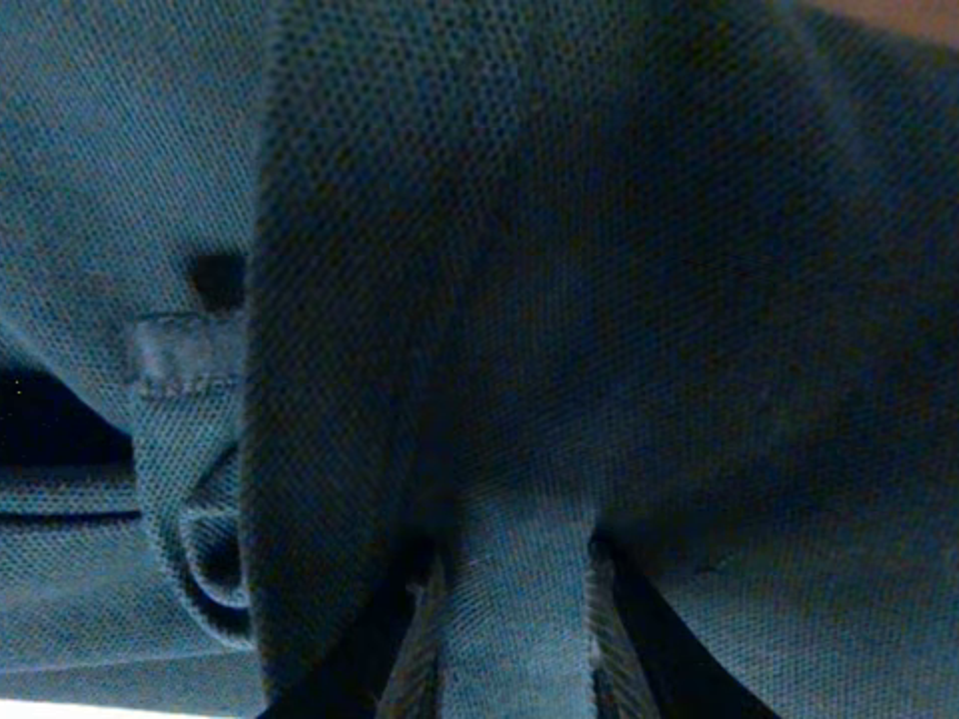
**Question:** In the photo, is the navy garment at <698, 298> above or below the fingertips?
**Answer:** The navy garment at <698, 298> appears above the fingertips in the photo.

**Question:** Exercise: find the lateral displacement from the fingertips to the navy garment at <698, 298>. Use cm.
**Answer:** Estimate: 2.5cm to the right.

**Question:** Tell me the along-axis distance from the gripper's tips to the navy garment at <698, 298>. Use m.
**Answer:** Approx. 0.010m.

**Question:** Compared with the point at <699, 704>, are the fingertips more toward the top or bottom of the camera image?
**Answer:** The fingertips are nearer the top of the camera image than the point at <699, 704>.

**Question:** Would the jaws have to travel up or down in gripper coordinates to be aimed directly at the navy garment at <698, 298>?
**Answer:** It's up in the gripper's frame.

